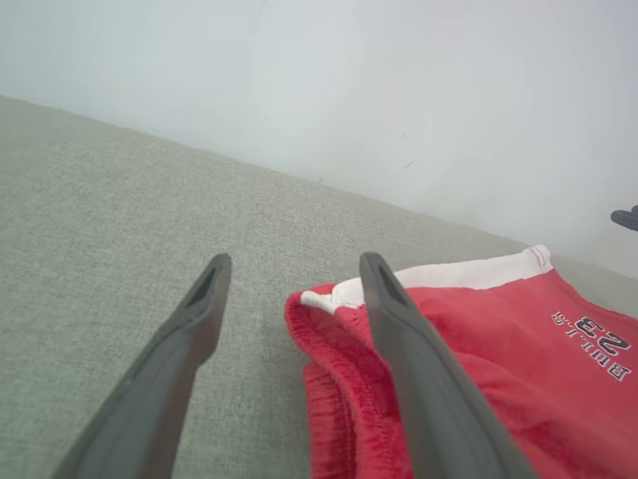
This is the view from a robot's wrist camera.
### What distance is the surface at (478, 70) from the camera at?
46.0 centimeters

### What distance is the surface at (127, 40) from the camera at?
39.5 centimeters

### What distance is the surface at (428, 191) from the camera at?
56.2 centimeters

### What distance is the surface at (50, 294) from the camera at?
14.3 centimeters

